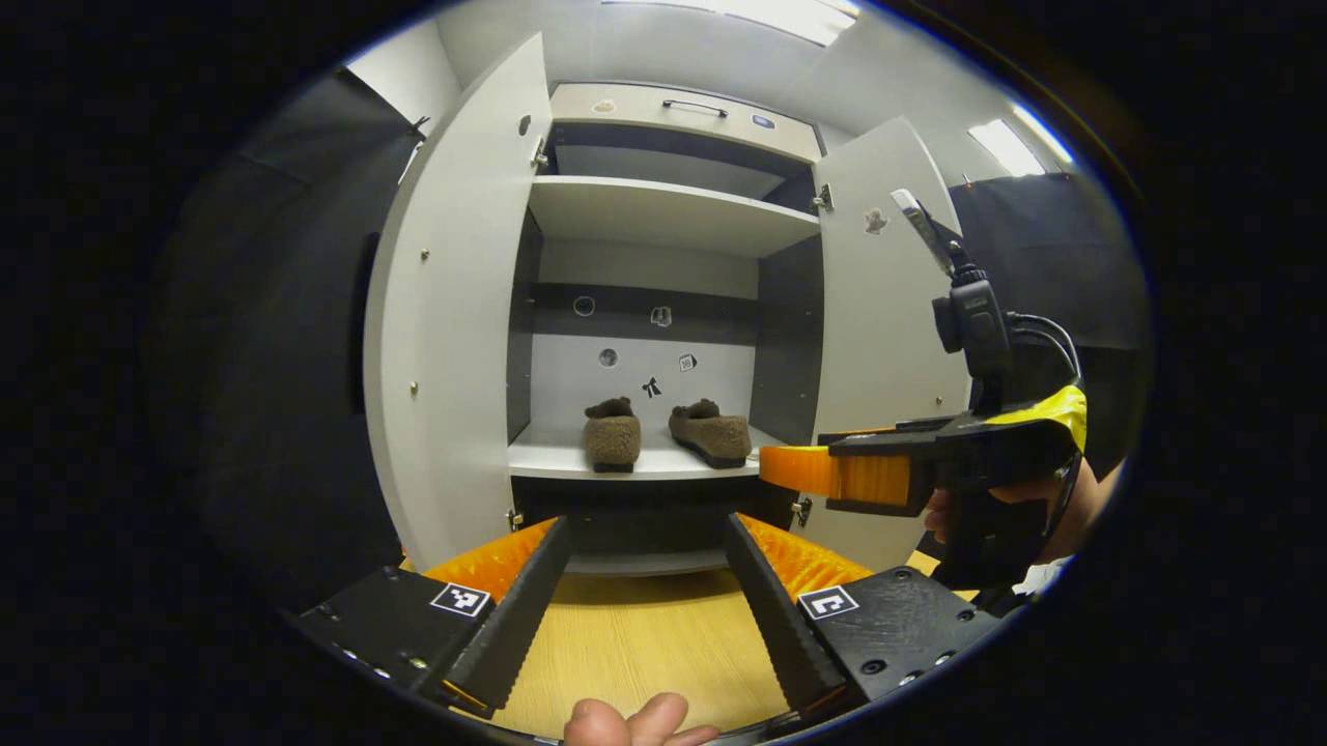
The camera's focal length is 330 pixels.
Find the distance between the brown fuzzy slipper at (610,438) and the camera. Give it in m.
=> 0.421m
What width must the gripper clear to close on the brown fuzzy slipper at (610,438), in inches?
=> 3.2in
